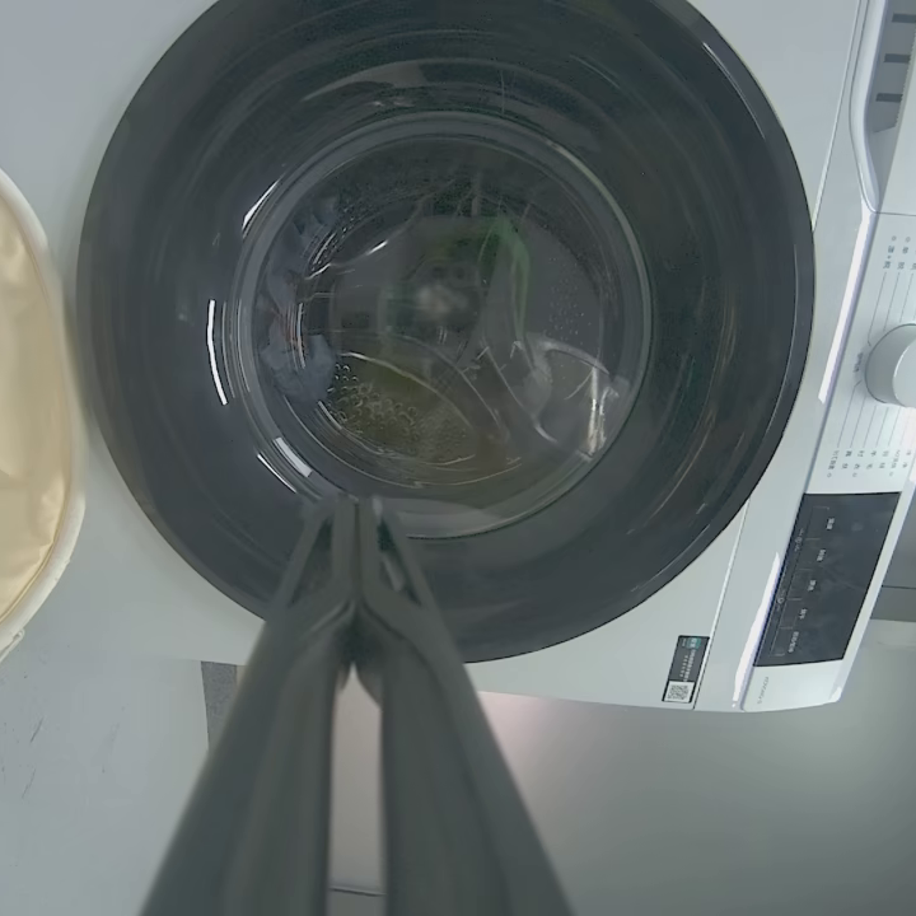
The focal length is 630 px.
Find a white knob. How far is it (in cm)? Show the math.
Position in the image: (906, 365)
Endpoints: (895, 404), (914, 325)
Span in the image = √((914 − 895)² + (404 − 325)²) = 81 px
Physical span ≈ 5.7 cm
Distance = focal length × physical span ÷ span in the image = 630 × 5.7 ÷ 81 = 44.3 cm
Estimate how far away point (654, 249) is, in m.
0.394
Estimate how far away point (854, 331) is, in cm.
42.9
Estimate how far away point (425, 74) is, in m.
0.389
